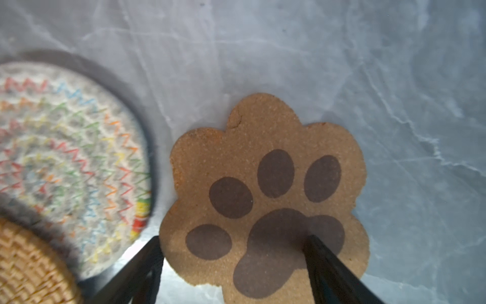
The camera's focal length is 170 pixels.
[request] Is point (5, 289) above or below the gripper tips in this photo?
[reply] below
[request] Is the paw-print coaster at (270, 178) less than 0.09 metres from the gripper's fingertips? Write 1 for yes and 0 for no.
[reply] 1
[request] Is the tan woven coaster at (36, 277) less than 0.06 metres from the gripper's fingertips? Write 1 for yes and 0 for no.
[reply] 0
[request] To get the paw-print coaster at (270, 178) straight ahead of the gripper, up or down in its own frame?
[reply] up
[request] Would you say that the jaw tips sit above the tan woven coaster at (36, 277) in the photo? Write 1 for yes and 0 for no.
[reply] 1
